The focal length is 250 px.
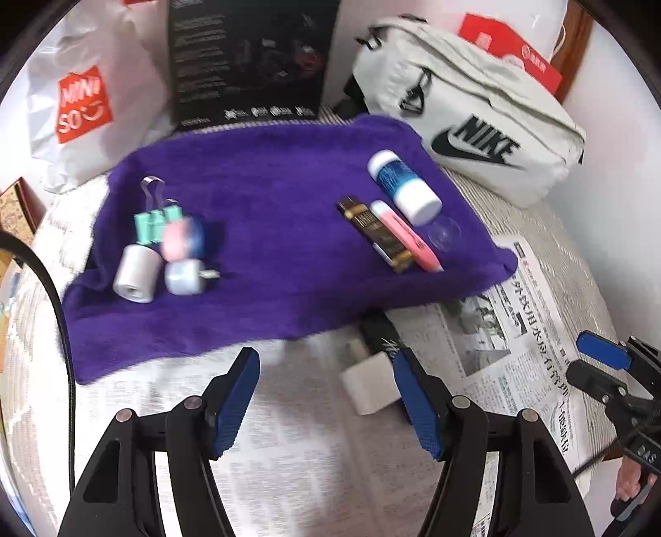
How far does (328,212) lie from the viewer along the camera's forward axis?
0.213 m

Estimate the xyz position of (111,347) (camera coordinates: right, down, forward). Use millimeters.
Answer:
(-137, 38, 115)

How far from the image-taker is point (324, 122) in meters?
0.321

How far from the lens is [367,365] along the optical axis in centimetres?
13.4

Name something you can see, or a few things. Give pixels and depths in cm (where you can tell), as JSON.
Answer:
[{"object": "pink tube", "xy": [407, 236], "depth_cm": 19.8}, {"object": "Miniso bag", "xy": [83, 103]}, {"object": "clear cap", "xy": [444, 234]}, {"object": "white roll", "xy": [136, 275], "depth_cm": 13.4}, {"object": "blue-white bottle", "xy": [403, 186], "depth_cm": 20.5}, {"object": "pink-and-blue cylinder", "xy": [184, 242], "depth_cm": 15.7}]

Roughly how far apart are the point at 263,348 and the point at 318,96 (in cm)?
33.1

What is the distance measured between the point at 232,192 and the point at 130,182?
11.2 cm

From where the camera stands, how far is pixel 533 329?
7.47 inches

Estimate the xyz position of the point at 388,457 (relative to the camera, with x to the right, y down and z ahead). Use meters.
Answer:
(0.038, 0.105, 0.129)

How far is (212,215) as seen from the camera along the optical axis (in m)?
0.195

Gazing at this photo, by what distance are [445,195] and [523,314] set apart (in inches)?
5.66

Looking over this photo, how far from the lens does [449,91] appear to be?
212 millimetres

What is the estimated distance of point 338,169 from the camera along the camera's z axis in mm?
247

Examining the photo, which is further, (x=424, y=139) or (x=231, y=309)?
(x=424, y=139)

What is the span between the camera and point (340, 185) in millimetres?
234

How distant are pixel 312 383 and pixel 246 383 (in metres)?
0.063

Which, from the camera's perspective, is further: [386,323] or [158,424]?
[386,323]

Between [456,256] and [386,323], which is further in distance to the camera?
[456,256]
